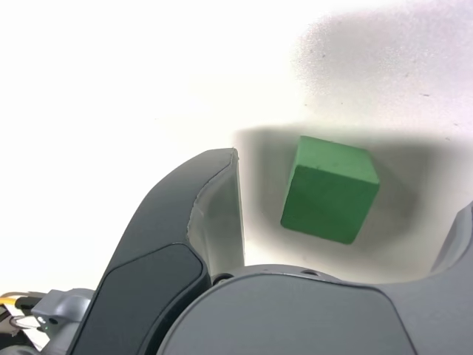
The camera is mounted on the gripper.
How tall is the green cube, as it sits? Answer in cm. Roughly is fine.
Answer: approximately 4 cm
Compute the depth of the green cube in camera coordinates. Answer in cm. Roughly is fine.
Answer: approximately 14 cm
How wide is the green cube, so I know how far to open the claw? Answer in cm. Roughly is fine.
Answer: approximately 4 cm
